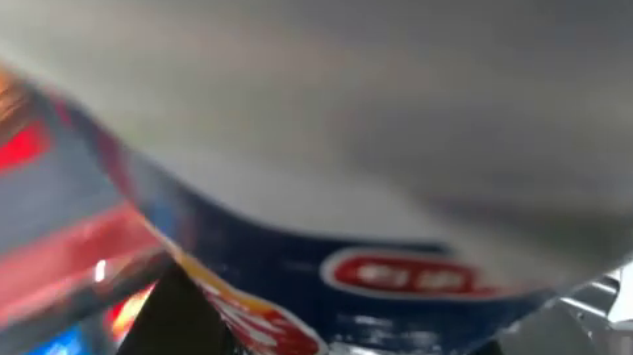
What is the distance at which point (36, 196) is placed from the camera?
0.29m

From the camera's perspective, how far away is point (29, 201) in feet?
0.94

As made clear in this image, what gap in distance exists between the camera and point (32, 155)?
30.1 centimetres

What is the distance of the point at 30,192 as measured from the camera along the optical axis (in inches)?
11.35

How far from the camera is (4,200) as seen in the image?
0.28 metres

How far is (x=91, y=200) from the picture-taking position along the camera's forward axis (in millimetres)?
301
